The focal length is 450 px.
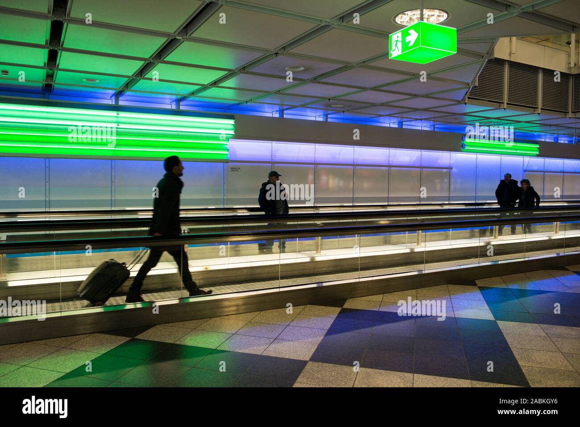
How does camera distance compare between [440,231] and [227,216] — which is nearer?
[440,231]

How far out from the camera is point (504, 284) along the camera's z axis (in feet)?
23.0

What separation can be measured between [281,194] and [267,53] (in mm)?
3856

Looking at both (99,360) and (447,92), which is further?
(447,92)

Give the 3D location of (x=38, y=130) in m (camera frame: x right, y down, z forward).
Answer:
(-5.18, -1.70, 9.19)

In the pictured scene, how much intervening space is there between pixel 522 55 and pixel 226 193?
7794 millimetres

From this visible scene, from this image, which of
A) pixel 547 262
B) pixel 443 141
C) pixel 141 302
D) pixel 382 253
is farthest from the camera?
pixel 443 141

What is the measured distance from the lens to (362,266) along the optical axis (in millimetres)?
6367

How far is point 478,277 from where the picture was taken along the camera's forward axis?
7.40 metres

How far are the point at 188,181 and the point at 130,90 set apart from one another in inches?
116

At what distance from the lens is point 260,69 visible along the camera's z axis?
763cm

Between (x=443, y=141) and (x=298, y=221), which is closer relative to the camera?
(x=298, y=221)

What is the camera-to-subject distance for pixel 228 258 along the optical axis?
5625mm

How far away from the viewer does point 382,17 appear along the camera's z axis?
525 cm

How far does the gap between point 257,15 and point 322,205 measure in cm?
857

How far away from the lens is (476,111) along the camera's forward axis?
11.4 meters

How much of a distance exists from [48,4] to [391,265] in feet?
17.7

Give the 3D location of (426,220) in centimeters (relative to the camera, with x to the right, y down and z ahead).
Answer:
(379, 19, 1238)

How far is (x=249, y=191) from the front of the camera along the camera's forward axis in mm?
12336

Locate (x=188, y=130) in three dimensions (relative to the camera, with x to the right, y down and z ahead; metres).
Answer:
(-2.43, -1.99, 10.67)

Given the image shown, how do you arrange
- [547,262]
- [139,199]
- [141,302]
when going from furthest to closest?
[139,199] → [547,262] → [141,302]

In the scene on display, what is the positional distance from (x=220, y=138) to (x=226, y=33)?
5.50 m

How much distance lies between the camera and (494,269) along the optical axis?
7.60 m
